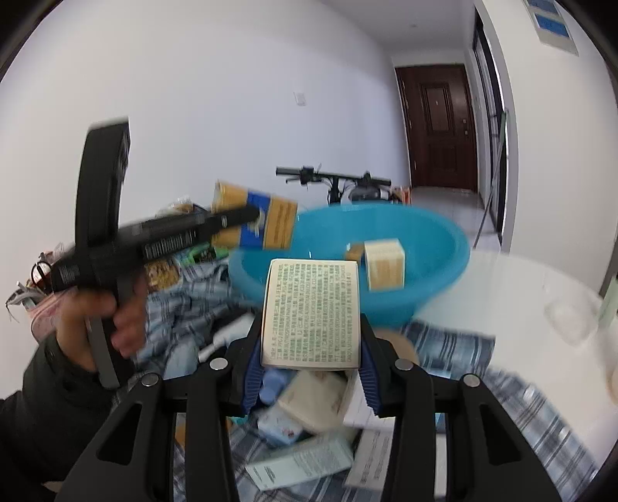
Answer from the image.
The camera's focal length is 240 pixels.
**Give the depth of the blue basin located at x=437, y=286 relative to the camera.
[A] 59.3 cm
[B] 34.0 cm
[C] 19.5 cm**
C

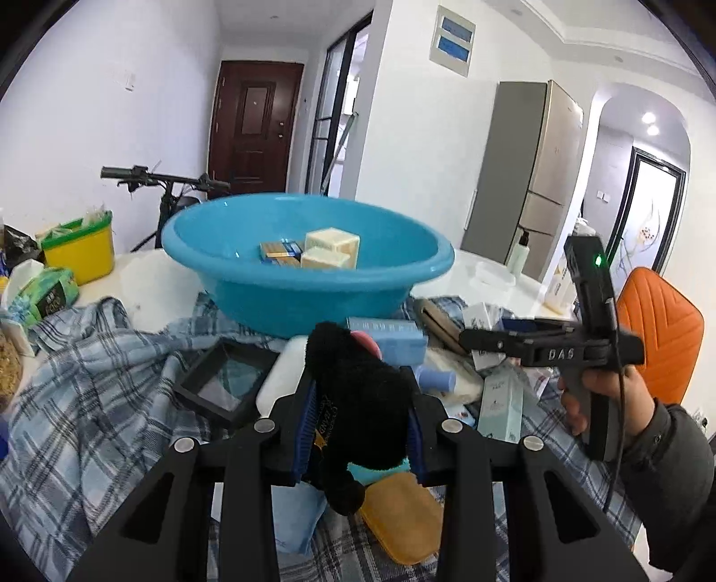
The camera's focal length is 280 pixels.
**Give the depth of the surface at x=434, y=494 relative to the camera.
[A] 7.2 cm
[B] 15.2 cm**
B

